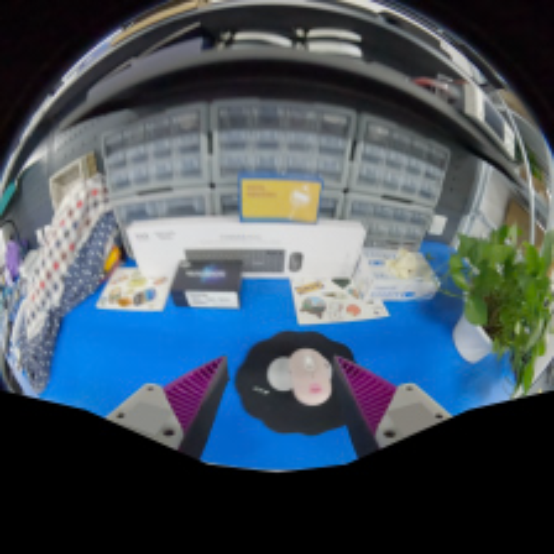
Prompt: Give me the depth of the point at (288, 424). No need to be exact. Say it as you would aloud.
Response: Twenty-seven centimetres.

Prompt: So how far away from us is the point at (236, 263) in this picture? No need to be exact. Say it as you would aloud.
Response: Forty-six centimetres.

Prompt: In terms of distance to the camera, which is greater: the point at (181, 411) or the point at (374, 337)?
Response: The point at (374, 337).

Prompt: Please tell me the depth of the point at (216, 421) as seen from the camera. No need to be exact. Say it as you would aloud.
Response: Twenty-six centimetres.

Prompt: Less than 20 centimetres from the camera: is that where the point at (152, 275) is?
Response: Nope.

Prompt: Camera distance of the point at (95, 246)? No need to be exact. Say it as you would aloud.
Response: Forty centimetres.

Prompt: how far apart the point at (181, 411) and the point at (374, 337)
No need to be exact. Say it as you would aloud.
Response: Forty centimetres.

